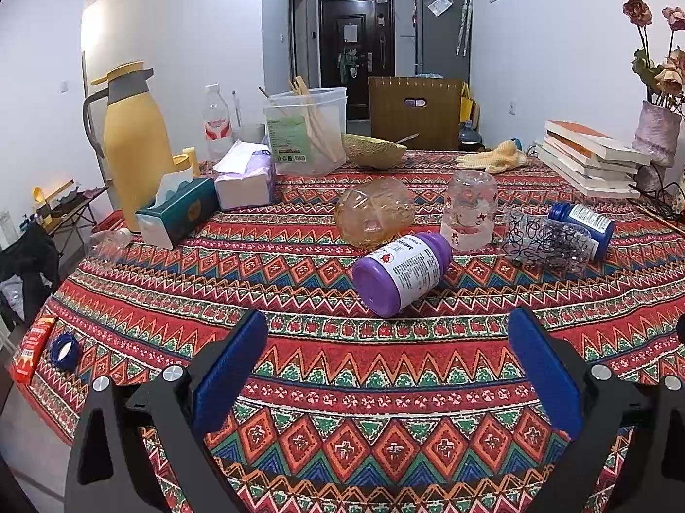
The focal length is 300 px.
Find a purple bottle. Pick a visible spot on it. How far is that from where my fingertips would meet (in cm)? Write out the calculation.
Where the fingertips would meet: pixel (385, 304), depth ≈ 13.1 cm
Purple bottle: pixel (398, 273), depth ≈ 26.4 cm
Ahead = object depth - fingertip depth = 26.4 - 13.1 = 13.3 cm
Right of the fingertips ≈ 1.1 cm
Down from the fingertips ≈ 0.7 cm
Distance = sqrt(ahead^2 + right^2 + down^2) = sqrt(13.3^2 + 1.1^2 + 0.7^2) = 13.4 cm
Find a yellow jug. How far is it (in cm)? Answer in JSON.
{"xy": [139, 157], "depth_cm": 37.5}
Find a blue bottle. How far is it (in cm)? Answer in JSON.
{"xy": [598, 225], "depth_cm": 32.5}
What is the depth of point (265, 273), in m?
0.346
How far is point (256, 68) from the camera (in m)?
2.260
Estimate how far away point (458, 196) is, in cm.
35.0
